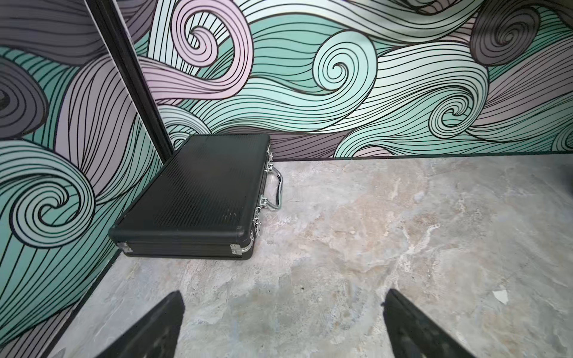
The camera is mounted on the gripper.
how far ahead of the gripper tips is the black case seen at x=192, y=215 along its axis ~0.196 m
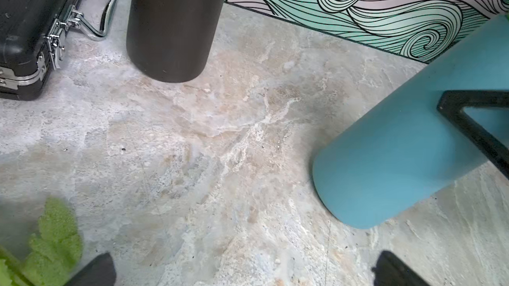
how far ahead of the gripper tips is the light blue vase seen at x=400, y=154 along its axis ~0.127 m
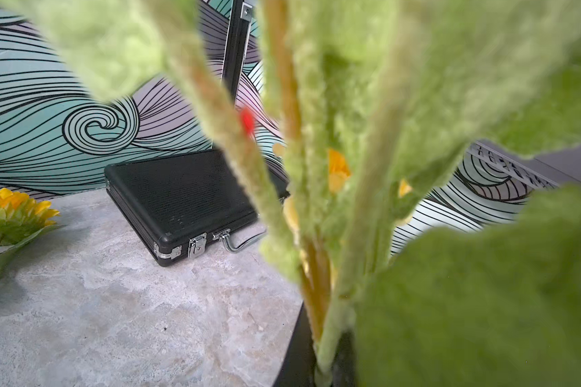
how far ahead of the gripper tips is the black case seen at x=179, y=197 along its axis ~0.293 m
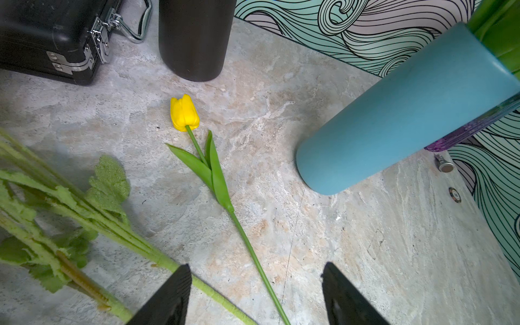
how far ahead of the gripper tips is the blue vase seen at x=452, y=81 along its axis ~0.099 m
